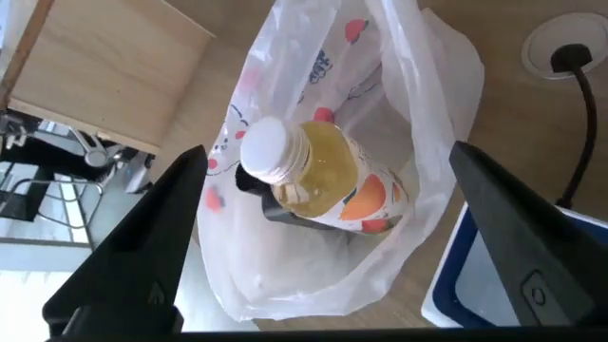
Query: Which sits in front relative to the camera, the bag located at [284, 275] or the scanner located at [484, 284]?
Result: the scanner
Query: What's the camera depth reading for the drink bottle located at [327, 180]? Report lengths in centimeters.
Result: 20.8 cm
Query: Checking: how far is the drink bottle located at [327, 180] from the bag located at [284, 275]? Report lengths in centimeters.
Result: 17.7 cm
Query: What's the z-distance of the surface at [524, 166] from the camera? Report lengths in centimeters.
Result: 25.4 cm
